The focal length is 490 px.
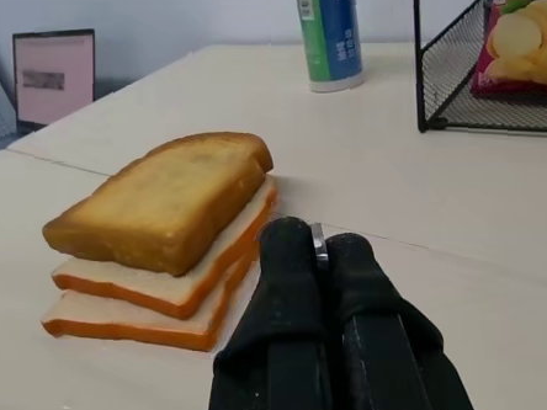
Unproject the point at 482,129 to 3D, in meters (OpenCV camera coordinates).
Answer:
(0.168, -0.060, 0.393)

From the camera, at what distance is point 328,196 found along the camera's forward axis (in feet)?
1.165

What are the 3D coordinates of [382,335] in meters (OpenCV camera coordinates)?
(0.015, 0.017, 0.065)

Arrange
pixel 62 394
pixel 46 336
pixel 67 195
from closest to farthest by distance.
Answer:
1. pixel 62 394
2. pixel 46 336
3. pixel 67 195

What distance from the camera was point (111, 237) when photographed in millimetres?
284

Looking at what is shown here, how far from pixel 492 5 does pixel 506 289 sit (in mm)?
253

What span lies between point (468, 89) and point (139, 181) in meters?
0.313

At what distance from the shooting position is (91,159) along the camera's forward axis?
1.690ft

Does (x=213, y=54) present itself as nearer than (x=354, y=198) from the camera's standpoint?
No

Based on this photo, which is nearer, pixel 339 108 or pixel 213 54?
pixel 339 108

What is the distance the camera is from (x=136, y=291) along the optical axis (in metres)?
0.264

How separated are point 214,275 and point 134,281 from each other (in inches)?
1.79

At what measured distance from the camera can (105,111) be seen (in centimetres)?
65.4

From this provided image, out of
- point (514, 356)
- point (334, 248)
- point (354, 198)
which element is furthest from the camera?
point (354, 198)

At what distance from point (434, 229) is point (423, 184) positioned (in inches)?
2.19

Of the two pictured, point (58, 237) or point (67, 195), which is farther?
point (67, 195)

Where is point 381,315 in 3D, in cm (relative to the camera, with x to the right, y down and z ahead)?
(1.5, 1.6, 6.9)

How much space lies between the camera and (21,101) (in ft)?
3.682

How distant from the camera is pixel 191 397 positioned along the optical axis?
0.226 m

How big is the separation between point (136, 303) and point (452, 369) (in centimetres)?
23.0

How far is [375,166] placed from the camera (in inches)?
14.87

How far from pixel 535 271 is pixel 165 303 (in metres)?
0.193

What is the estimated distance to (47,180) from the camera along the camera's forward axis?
495 millimetres
